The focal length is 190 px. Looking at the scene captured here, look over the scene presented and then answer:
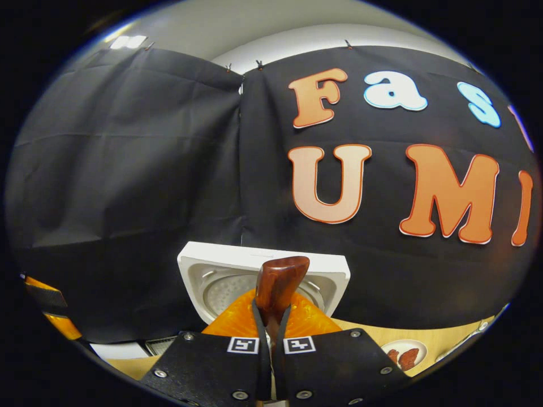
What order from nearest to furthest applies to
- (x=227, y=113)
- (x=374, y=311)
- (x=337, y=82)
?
(x=374, y=311)
(x=337, y=82)
(x=227, y=113)

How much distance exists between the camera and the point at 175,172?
60.0cm

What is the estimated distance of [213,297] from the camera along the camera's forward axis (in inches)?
8.40

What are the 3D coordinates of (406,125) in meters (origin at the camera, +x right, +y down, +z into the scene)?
(0.432, -0.286, 0.403)

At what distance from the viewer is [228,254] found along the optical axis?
207 mm

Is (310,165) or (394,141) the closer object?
(394,141)

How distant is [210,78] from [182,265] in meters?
0.965

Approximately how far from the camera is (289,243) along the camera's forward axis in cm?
73.2

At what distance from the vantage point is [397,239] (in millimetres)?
453

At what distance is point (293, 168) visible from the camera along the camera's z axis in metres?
0.688

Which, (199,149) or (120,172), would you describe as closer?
(120,172)

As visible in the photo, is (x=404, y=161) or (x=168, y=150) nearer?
(x=404, y=161)

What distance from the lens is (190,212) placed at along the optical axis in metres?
0.655

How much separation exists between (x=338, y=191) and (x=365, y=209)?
11.3cm

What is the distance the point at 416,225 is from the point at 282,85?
84.6 cm

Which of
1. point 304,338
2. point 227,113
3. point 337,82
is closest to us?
point 304,338

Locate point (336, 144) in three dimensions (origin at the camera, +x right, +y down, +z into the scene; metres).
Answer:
(0.223, -0.231, 0.566)

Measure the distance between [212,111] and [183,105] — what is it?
15.0 cm

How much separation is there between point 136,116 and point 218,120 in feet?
1.276

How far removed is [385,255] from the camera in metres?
0.478

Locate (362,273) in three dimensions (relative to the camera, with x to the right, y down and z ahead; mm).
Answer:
(315, 271, 526)

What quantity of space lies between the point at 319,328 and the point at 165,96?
2.852ft

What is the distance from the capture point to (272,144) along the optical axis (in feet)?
2.484
